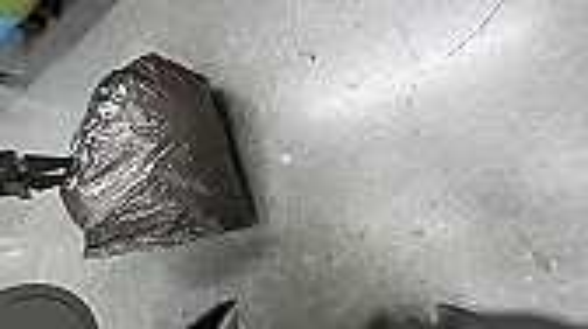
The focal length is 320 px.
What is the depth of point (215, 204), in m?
0.495
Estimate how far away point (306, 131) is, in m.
0.524
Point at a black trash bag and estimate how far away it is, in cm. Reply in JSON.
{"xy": [155, 194], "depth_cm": 46.7}
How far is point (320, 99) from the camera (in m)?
0.514
